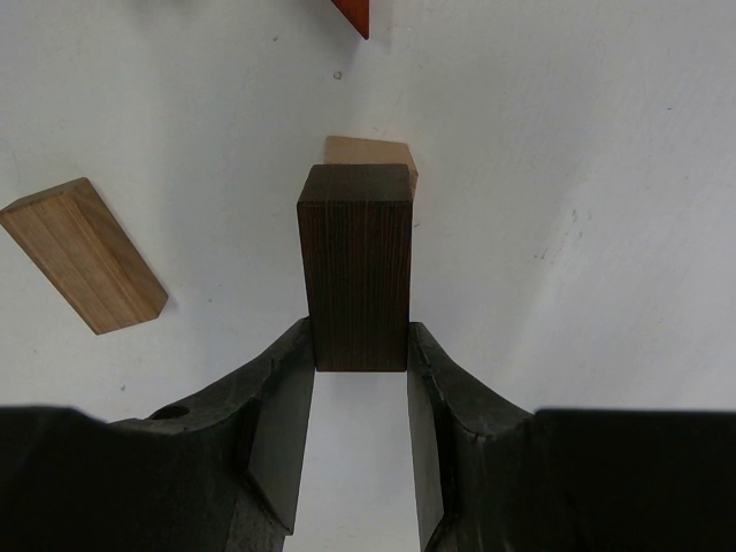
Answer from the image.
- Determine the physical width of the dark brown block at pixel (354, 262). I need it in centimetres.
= 3.0
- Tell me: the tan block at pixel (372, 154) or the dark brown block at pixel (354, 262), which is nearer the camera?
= dark brown block
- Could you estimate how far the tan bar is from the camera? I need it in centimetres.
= 16.7
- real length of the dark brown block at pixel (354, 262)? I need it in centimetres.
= 6.6
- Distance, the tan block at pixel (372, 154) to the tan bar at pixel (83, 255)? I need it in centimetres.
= 11.4
